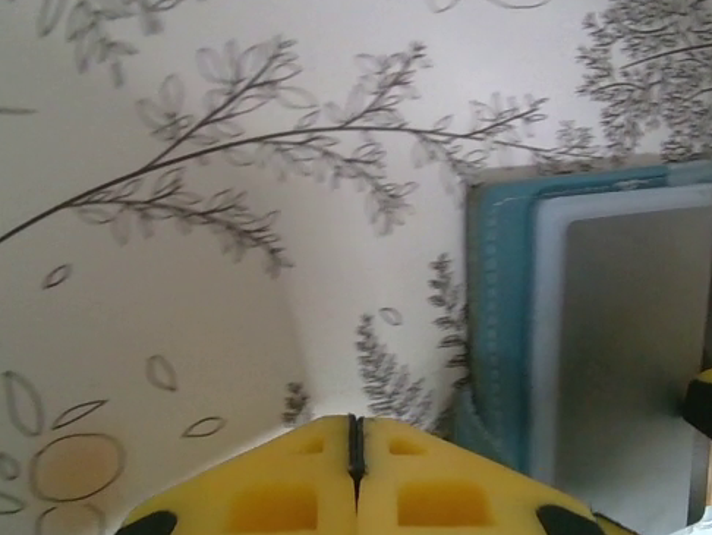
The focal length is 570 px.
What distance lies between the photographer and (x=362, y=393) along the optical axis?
0.362 feet

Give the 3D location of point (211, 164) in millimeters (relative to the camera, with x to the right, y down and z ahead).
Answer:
(-23, -16, 89)

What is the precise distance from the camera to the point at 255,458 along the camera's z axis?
77mm

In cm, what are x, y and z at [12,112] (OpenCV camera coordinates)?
(-4.6, -2.1, 7.4)

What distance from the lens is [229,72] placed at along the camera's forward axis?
87 mm

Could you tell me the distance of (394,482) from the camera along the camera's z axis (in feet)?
0.231

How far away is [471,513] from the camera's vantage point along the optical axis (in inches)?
2.83

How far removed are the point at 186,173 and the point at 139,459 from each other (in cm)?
4.6

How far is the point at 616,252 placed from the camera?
12.4 centimetres

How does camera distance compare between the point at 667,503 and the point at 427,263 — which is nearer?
the point at 427,263

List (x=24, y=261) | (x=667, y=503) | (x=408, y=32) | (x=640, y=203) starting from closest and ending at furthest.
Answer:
(x=24, y=261) < (x=408, y=32) < (x=640, y=203) < (x=667, y=503)

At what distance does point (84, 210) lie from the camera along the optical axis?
0.081 meters

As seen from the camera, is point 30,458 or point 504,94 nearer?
point 30,458

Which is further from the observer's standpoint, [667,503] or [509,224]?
[667,503]

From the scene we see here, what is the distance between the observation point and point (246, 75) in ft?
0.291

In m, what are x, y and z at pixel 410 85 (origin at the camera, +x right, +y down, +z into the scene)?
(0.010, -0.033, 0.103)

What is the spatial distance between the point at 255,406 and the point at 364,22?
0.227 feet

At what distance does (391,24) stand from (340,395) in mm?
68

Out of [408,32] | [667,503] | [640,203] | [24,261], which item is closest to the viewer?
[24,261]

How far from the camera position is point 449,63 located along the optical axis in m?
0.107

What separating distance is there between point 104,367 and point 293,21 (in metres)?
0.062

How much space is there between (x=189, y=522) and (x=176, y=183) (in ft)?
0.158
